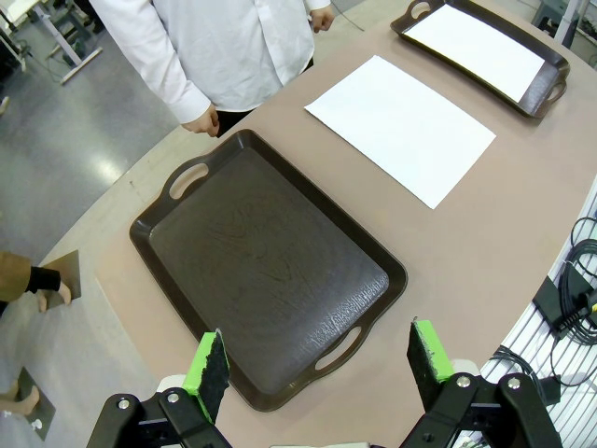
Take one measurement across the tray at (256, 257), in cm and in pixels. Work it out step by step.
True size ≈ 29.2 cm
Opposite edges: (195, 336), (326, 196)
Size in the image = √((326 - 195)² + (336 - 196)²) = 192 px
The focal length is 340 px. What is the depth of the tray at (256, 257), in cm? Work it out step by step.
Distance = focal length · true size / size in the image = 340 · 29.2 / 192 = 51.7 cm
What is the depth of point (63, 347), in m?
1.404
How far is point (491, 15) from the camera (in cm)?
63.8
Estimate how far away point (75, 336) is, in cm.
141.9
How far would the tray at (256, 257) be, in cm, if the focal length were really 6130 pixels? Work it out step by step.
Distance = focal length · true size / size in the image = 6130 · 29.2 / 192 = 932.3 cm
